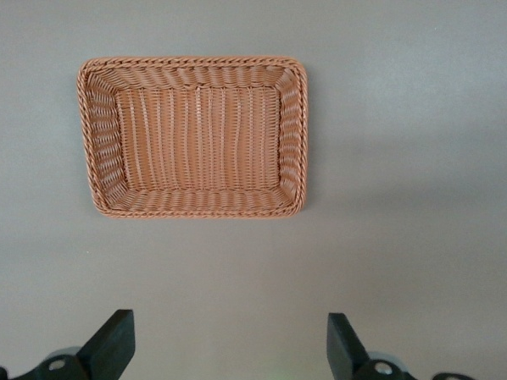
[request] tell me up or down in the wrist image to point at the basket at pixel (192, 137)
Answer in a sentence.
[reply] Camera frame says up.
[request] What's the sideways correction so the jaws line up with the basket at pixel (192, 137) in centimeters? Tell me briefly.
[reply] For the basket at pixel (192, 137): 9.2 cm to the left.
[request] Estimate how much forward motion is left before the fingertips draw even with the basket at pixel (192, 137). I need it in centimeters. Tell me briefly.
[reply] Around 40.9 cm forward.
